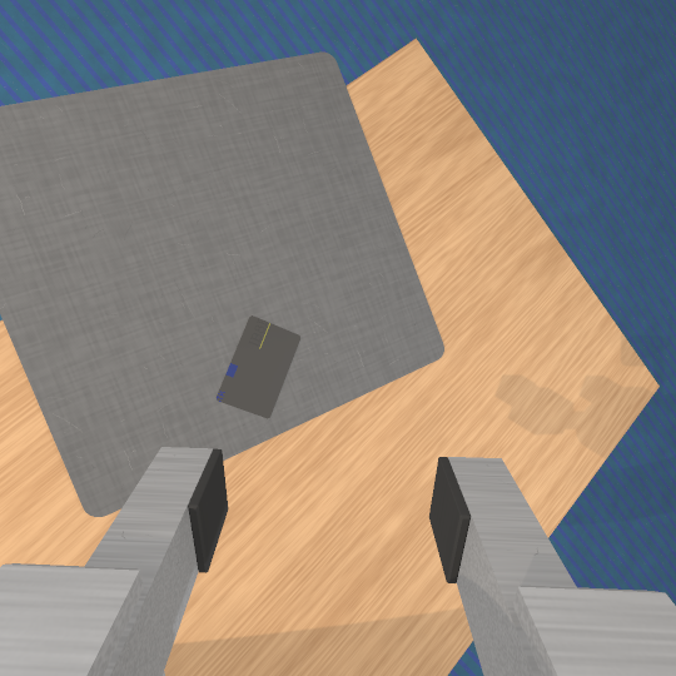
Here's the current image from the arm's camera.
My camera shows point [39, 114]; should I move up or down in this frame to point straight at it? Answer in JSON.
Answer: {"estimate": "up"}
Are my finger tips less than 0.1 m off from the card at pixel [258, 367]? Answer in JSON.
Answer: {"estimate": false}
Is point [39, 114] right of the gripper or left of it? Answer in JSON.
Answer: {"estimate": "left"}
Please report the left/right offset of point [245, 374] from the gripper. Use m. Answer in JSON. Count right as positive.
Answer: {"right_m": -0.082}
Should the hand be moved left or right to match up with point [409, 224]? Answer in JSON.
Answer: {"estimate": "right"}
